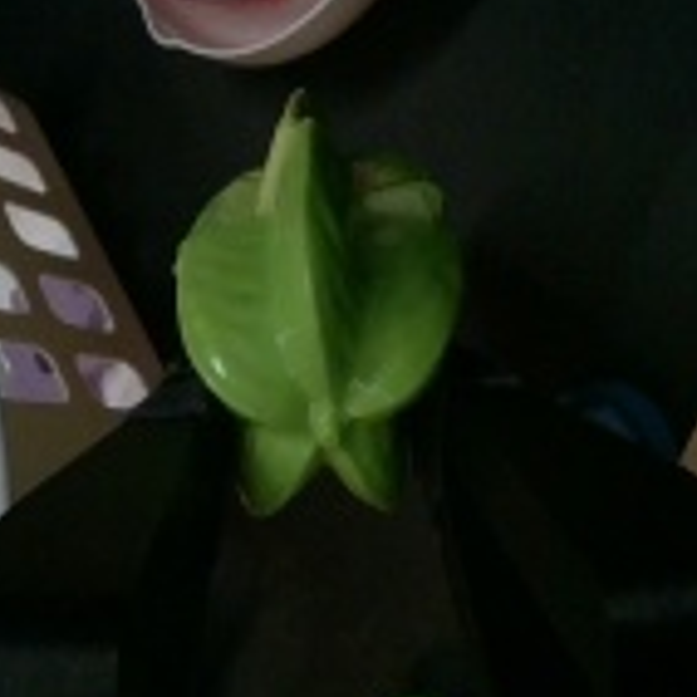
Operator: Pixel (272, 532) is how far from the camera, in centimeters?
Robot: Maybe 22.5 cm.
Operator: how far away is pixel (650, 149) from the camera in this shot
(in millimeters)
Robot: Depth: 179 mm.
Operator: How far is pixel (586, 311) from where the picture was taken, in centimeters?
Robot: Estimated at 18.5 cm.
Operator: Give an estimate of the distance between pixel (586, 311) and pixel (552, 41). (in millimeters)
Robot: Just about 51 mm.
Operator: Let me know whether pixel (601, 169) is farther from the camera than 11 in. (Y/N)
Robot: N.
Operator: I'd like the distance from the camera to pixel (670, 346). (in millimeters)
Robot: 176 mm or so.
